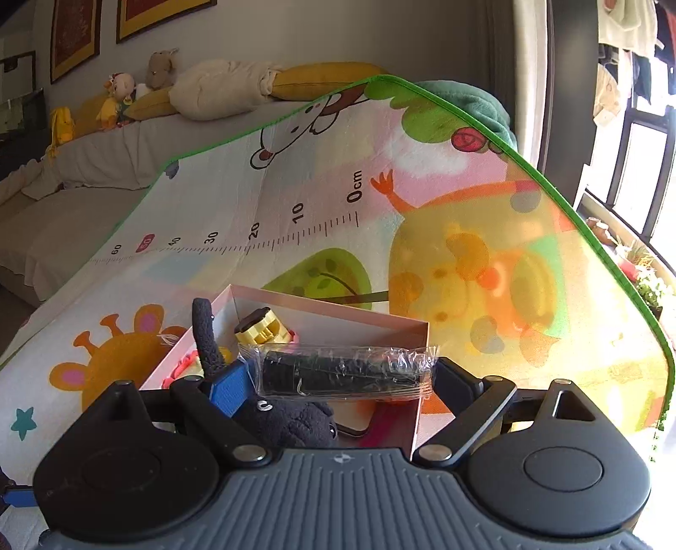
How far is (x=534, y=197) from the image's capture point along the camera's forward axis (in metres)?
0.281

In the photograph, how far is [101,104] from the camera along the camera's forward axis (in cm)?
106.7

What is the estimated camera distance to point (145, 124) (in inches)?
39.65

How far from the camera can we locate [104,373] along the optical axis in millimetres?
268

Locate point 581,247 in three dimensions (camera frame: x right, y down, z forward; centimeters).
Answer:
(25.1, -4.0, 25.6)

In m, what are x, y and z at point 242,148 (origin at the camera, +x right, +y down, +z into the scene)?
(-0.204, -0.286, 0.588)

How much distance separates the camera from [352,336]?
27.7 centimetres

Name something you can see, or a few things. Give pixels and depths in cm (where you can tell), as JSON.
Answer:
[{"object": "plush", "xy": [287, 419]}, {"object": "box", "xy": [329, 322], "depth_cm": 28.2}]

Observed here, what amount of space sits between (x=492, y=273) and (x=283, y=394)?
0.257 metres

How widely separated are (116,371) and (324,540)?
34.5cm

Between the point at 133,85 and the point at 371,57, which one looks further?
the point at 133,85

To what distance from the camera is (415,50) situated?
864 mm

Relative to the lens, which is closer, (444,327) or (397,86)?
(444,327)

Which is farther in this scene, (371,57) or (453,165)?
(371,57)

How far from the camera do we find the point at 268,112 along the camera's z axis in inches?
35.10

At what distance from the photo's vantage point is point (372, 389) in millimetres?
118

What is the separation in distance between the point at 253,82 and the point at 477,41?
680 mm

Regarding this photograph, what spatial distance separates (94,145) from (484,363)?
180.1cm
